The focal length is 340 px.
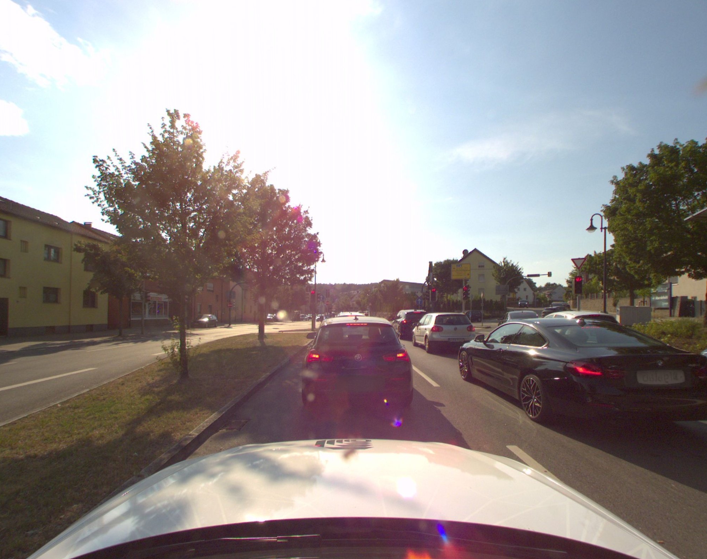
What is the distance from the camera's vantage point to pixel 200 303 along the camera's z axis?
45.1m

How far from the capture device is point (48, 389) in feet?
21.6

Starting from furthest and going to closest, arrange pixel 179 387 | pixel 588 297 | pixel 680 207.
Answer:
pixel 588 297 > pixel 680 207 > pixel 179 387

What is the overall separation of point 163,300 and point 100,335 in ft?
45.9

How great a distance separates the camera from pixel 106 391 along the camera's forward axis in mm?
5874

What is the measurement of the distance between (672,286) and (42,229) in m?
55.9

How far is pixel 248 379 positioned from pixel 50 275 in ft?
76.7

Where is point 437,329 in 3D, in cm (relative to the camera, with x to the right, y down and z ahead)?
(293, 177, 1214)

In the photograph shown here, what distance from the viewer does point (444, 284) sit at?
52840 millimetres

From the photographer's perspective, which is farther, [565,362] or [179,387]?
[179,387]

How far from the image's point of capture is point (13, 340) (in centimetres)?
1787

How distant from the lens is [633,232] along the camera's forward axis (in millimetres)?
13685

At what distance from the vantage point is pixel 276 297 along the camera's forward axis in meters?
75.5

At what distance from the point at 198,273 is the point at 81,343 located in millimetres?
16084

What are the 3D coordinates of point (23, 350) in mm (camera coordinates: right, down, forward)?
(-14610, 3103, 14247)

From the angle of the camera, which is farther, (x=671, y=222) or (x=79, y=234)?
(x=79, y=234)

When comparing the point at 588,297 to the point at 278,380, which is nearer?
the point at 278,380

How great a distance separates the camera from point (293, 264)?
1638 centimetres

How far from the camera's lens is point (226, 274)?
15.7 metres

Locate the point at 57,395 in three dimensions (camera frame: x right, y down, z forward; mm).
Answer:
(-5517, 2121, 5965)

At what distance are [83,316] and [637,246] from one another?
108 ft

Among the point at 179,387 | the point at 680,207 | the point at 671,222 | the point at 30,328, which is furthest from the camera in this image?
the point at 30,328

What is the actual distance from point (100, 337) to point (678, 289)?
61.4 m
